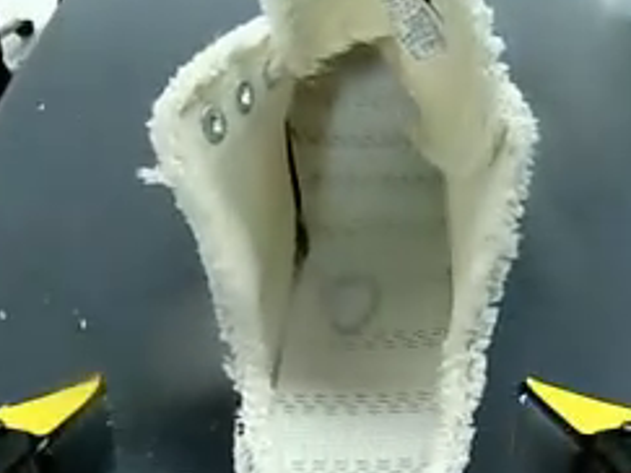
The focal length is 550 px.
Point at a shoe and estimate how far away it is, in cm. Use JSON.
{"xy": [357, 232], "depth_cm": 22.1}
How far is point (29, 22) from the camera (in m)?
1.421
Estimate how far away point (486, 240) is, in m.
0.135
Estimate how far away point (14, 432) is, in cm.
7.6
